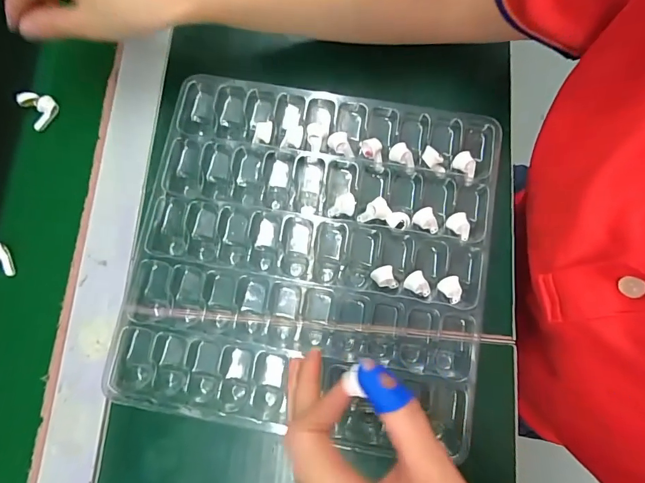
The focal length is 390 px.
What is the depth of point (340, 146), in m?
0.305
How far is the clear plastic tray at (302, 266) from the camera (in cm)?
29.9
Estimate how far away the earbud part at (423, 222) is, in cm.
29.5
